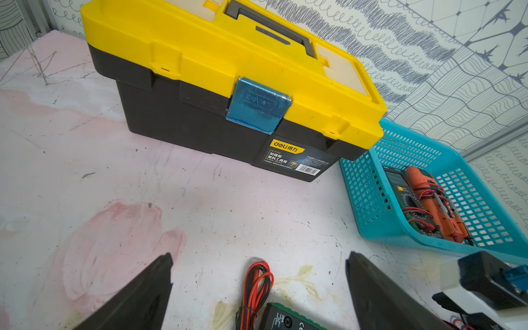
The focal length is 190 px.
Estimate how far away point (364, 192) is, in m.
0.333
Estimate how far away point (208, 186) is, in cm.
28.6
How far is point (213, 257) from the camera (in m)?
0.236
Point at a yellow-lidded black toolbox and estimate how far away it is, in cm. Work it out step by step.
Location: (228, 71)
Edges: (85, 37), (380, 119)
Apparent size = √((380 - 85)² + (119 - 37)²) = 306 px
Physical size ≈ 33.1 cm
Depth = focal length · physical size / apparent size = 190 · 33.1 / 306 = 20.6 cm
